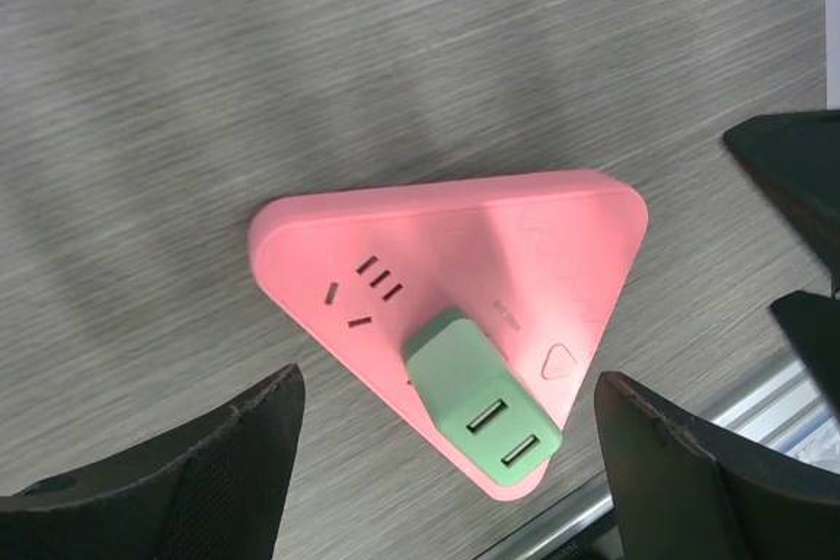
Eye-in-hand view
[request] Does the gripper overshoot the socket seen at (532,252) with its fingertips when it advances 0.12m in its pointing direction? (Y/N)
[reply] Y.
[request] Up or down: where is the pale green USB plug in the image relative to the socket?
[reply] down
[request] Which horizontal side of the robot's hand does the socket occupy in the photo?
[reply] right
